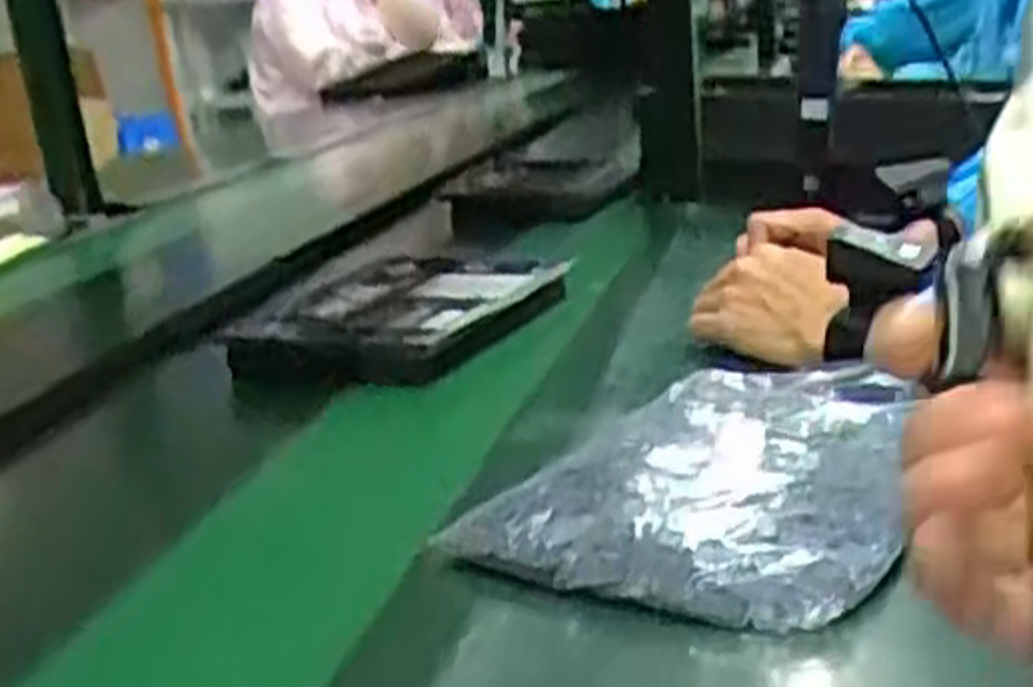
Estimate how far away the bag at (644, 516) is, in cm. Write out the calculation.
Edges: (439, 531), (898, 563)
Actual size ≈ 22.5 cm
Size in the image = √((898 - 439)² + (563 - 531)²) = 460 px
Focal length ≈ 1290 px
Depth = focal length × actual size / size in the image = 1290 × 22.5 / 460 = 63.1 cm
